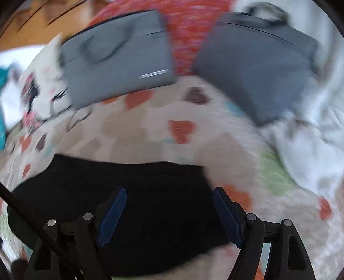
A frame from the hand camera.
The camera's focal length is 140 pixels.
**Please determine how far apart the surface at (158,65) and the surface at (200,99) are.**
Approximately 165 mm

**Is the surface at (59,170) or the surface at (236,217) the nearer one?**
The surface at (236,217)

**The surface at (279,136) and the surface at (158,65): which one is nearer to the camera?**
The surface at (279,136)

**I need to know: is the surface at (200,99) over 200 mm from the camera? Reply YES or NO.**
YES

